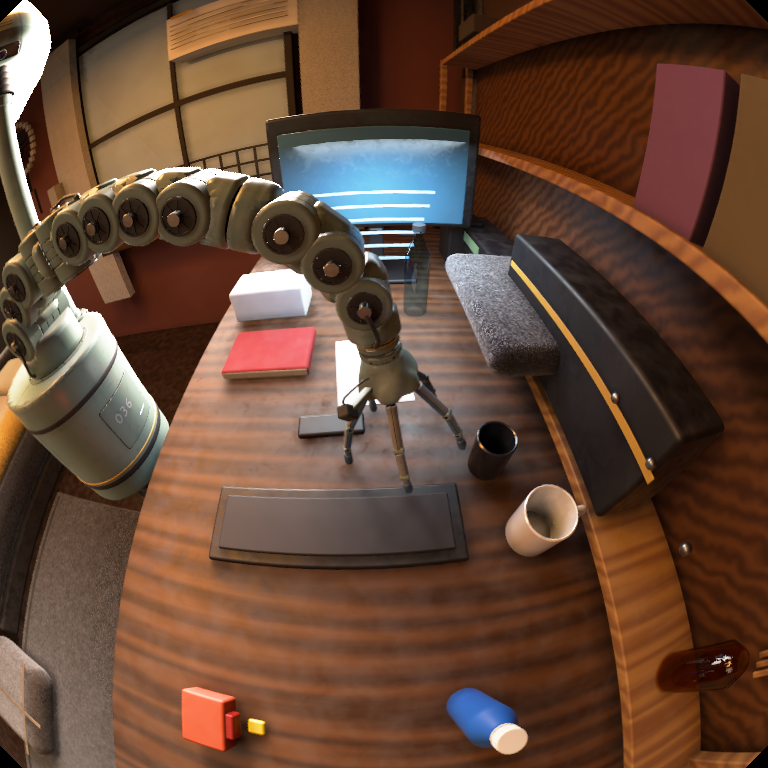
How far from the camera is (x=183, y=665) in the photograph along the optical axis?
0.28m

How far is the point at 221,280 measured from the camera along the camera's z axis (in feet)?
6.44

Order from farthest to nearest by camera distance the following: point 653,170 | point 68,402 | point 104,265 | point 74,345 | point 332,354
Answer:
point 104,265
point 332,354
point 74,345
point 68,402
point 653,170

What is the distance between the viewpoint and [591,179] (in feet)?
1.50

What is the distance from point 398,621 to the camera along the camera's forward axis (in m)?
0.37

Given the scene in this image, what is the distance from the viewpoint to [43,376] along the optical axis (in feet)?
1.10

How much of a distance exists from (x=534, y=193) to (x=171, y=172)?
938 millimetres

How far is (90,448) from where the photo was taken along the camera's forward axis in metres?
0.42

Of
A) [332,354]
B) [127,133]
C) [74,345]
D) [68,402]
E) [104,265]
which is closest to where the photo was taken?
[68,402]

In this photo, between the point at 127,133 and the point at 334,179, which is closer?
the point at 334,179

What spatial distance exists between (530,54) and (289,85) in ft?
3.91

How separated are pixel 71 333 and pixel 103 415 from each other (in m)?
0.17

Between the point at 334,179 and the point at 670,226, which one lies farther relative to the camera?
the point at 334,179

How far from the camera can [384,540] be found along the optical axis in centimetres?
44.1

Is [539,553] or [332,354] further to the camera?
[332,354]

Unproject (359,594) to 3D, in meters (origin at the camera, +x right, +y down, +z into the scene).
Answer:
(-0.036, 0.309, 0.396)

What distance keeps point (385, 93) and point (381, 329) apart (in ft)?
5.58

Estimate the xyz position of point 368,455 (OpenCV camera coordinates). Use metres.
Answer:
(-0.028, 0.130, 0.568)

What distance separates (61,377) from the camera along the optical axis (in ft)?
1.11

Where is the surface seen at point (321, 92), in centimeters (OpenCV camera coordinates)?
(-30.1, -140.2, 105.2)

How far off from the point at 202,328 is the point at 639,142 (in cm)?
263.1

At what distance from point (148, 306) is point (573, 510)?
9.320 ft

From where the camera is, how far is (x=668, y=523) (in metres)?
0.36
